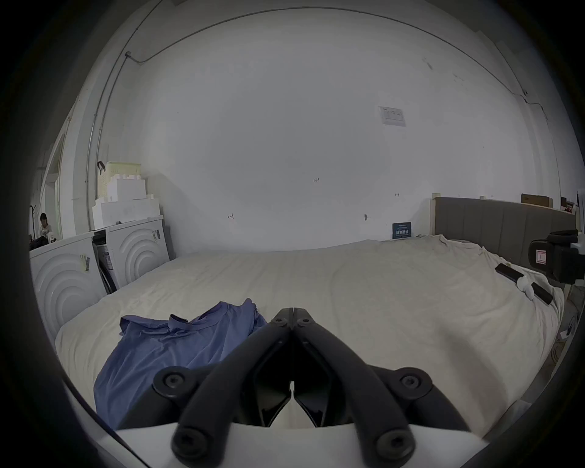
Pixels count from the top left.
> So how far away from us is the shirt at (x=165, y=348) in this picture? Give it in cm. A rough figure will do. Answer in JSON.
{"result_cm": 30}
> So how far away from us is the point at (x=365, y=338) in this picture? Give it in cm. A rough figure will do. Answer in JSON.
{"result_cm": 34}
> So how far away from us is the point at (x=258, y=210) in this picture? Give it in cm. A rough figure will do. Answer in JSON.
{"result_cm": 120}
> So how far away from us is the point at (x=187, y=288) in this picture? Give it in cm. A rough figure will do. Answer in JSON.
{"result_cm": 64}
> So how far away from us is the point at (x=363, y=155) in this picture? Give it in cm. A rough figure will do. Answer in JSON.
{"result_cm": 108}
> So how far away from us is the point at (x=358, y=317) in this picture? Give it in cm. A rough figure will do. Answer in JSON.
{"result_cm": 42}
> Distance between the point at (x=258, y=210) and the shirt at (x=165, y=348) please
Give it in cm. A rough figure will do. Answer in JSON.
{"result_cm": 102}
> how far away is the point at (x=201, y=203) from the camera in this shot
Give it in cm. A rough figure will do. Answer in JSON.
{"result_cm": 122}
